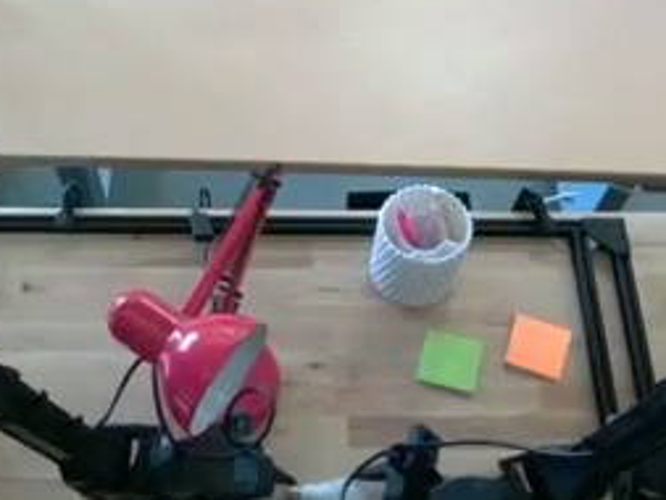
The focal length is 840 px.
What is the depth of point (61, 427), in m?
0.80
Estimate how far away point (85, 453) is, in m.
0.84
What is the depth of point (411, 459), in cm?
95.4
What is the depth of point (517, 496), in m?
0.85
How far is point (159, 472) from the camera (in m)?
0.87
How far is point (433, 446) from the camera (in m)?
0.97
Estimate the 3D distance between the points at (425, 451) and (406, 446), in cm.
2.1
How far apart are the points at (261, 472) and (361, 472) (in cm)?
15.1
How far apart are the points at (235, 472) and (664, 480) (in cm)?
45.7
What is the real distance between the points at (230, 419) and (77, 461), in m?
0.21
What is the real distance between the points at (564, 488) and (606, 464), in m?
0.06
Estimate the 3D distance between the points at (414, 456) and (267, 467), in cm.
17.5
